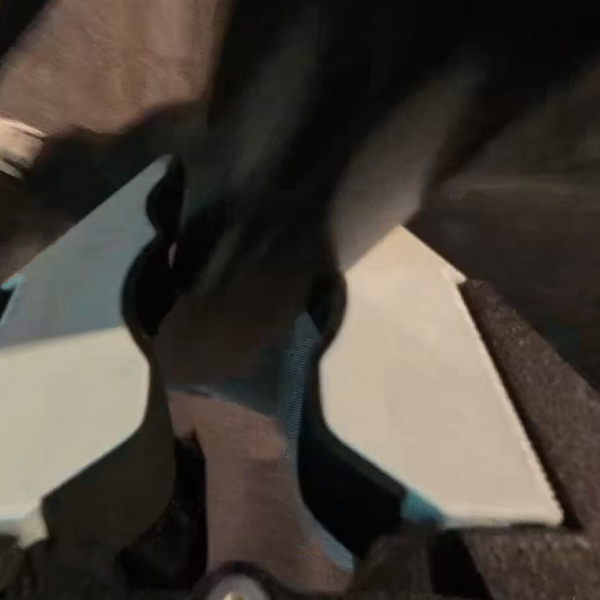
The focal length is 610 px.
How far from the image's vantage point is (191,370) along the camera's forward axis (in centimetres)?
14.5

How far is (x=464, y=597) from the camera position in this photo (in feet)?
0.229

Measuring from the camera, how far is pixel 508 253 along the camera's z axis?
11.40 inches

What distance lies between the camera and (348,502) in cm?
7.7

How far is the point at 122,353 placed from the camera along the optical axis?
81mm

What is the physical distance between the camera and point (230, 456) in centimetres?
130.2

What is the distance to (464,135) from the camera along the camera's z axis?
0.221ft
